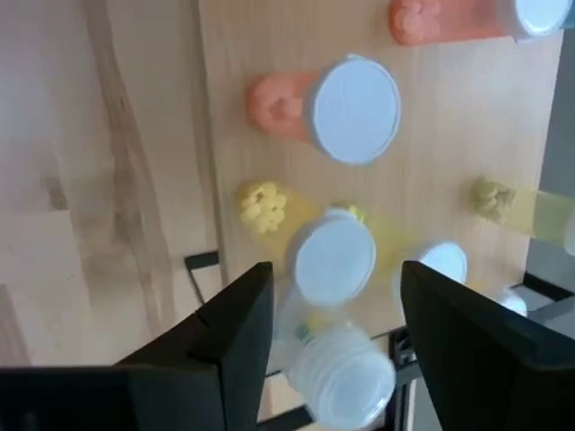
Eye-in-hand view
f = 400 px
Query: If the white cap @ x=353, y=98 and the yellowish bottle @ x=561, y=220 swapped places, would the white cap @ x=353, y=98 end up farther left in the picture?
Result: no
Query: If the camera image were flipped horizontally, on which side of the white cap @ x=353, y=98 would the yellowish bottle @ x=561, y=220 appear, right or left?
Result: left
Query: Would the camera flash's light be weaker by the time it reached the yellowish bottle @ x=561, y=220 than at the white cap @ x=353, y=98?
Result: yes
Query: If depth is the z coordinate along the optical axis, pointing away from the lens, is the depth of the white cap @ x=353, y=98 lower than that of the yellowish bottle @ x=561, y=220?
Result: yes
